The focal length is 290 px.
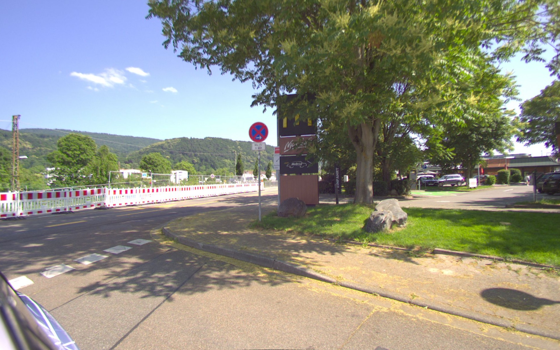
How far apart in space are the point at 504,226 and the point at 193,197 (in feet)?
70.1

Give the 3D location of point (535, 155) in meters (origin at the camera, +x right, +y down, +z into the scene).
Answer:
(57.24, -3.92, 64.19)

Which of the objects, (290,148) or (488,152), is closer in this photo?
(290,148)

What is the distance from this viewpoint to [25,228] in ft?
28.9

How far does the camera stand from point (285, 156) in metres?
11.2

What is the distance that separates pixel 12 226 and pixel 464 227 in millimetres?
12763

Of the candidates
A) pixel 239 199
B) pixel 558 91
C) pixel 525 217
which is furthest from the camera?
pixel 558 91

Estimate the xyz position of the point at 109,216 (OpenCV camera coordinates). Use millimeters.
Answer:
(-6750, 1694, 11804)

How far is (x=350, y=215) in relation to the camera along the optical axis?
26.5 ft

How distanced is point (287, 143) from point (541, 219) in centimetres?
753

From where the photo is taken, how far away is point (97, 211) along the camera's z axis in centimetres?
1445

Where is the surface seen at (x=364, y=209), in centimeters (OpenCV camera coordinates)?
(257, 101, 844)

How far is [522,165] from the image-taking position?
6443 cm

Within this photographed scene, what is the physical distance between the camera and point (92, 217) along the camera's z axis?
1172 cm

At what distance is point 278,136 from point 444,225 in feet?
21.1

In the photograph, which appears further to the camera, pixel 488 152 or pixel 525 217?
pixel 488 152

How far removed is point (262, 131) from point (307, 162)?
3.05 meters

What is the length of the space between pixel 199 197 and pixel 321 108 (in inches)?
766

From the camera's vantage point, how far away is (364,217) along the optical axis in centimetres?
771

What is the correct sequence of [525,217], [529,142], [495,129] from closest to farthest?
[525,217] < [495,129] < [529,142]

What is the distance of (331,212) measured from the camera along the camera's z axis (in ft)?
28.6

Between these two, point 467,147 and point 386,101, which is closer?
point 386,101

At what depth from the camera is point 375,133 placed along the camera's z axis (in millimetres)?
9126
